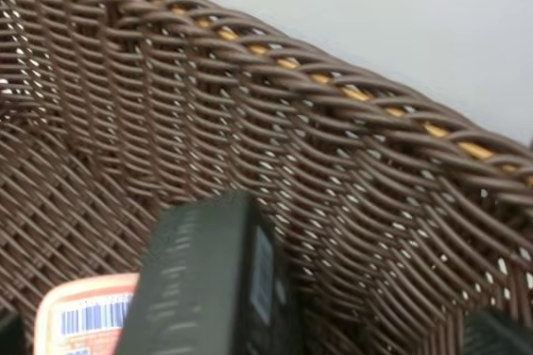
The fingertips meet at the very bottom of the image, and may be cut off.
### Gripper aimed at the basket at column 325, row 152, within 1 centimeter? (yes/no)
No.

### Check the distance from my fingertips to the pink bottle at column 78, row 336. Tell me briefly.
About 8.6 centimeters.

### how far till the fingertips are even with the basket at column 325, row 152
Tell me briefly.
That'd be 7.1 centimeters.

